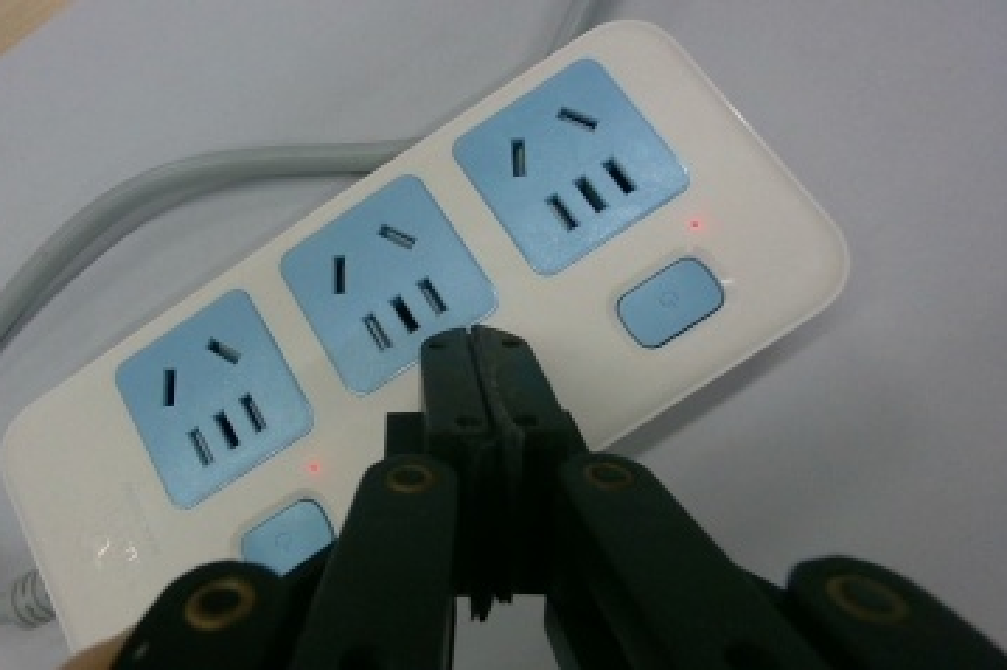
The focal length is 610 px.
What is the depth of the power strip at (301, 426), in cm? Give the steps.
True size ≈ 16.5 cm
Endpoints: (48, 587), (759, 137)
Apparent size = √((759 - 48)² + (587 - 137)²) = 841 px
Distance = focal length · true size / apparent size = 610 · 16.5 / 841 = 12.0 cm
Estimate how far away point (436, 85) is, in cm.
16.1
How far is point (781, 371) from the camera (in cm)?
13.3
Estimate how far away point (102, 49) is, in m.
0.184
